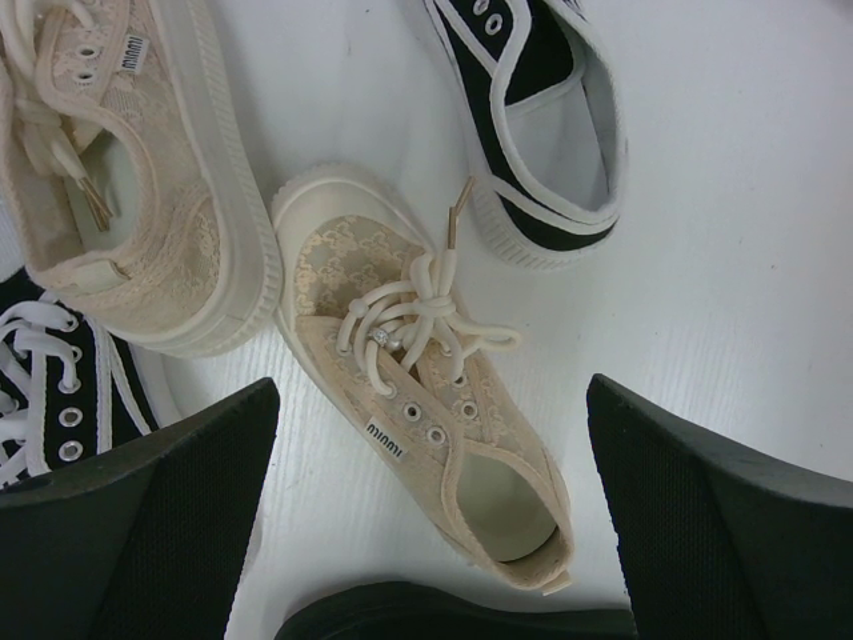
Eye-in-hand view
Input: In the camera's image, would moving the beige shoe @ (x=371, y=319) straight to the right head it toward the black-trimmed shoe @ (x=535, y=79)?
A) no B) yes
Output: B)
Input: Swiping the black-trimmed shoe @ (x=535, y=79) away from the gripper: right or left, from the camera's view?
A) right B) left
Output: A)
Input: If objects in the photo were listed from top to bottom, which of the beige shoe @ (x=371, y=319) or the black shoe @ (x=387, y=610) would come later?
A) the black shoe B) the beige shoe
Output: A)
